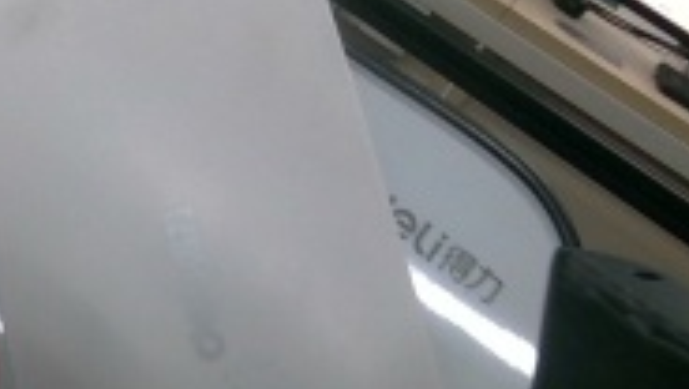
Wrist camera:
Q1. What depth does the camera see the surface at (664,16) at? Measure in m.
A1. 1.586 meters

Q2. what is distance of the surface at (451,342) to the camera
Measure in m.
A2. 0.155 meters

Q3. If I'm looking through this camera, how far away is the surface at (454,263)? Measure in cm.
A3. 15.8 centimeters

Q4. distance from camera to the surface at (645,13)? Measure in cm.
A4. 159.4 centimeters

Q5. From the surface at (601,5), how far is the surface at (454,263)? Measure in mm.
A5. 1540 millimeters

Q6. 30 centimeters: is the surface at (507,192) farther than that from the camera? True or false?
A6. False

